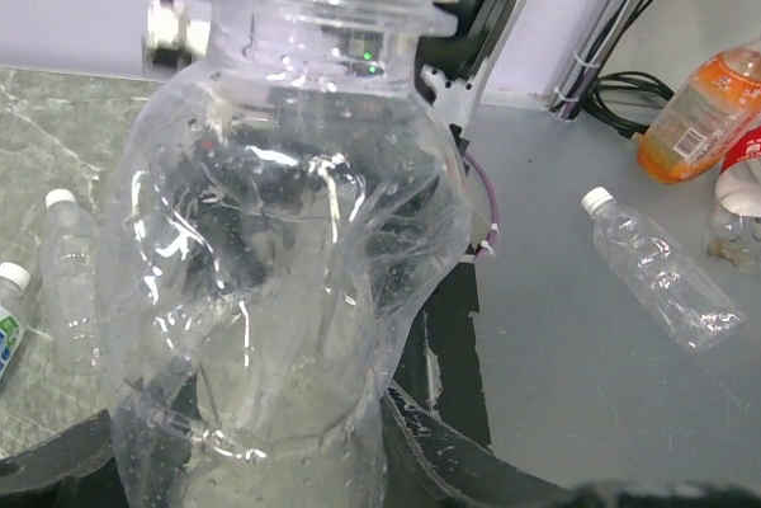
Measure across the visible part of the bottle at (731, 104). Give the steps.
Physical span ≈ 9.0 cm
Edges: (696, 70), (752, 124)
Span in the image = √((752 − 696)² + (124 − 70)²) = 78 px
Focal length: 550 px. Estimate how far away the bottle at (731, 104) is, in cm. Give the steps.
Depth = focal length × physical span / span in the image = 550 × 9.0 / 78 = 63.5 cm
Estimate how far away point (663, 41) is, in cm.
90.5
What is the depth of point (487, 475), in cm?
7.7
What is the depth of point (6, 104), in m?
0.716
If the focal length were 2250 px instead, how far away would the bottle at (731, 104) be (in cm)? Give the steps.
Depth = focal length × physical span / span in the image = 2250 × 9.0 / 78 = 259.6 cm
